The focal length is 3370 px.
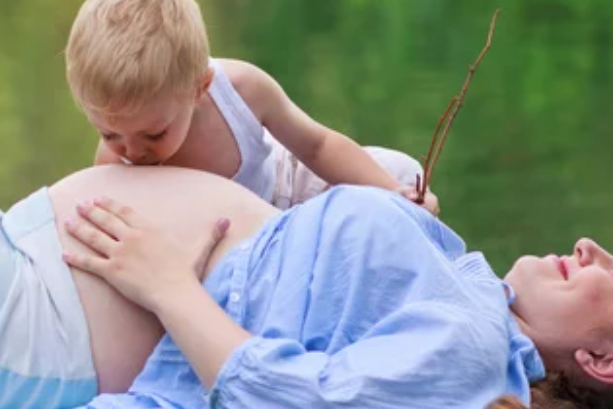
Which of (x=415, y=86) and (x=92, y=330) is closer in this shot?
(x=92, y=330)

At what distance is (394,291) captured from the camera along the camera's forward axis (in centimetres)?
706

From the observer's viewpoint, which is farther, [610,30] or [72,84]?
[610,30]

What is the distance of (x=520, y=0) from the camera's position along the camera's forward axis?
33476 mm

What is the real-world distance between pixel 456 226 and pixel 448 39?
39.5 ft

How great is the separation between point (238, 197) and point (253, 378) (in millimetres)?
835

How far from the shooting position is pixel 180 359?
7108 millimetres

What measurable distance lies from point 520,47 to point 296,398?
22.6 m

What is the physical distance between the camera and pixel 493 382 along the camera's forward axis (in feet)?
23.2

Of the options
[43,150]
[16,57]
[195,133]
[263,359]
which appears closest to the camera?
[263,359]

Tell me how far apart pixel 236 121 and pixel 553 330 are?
3.47 feet

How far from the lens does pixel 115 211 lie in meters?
7.18

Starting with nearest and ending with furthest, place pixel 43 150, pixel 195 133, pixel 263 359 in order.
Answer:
pixel 263 359
pixel 195 133
pixel 43 150

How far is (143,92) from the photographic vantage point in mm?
6981

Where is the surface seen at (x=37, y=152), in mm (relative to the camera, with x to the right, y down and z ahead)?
(-1740, -334, 21802)

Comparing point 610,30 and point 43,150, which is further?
point 610,30

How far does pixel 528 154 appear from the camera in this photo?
2188 cm

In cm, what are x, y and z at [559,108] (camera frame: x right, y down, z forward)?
(185, -70, 2466)

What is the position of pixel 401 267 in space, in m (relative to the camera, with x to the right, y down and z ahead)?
(0.20, 0.13, 7.05)

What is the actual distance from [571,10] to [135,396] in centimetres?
2598

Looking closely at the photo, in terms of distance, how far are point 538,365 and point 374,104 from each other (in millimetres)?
17040

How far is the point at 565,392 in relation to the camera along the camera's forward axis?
750cm

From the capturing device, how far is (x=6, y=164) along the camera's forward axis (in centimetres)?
2124
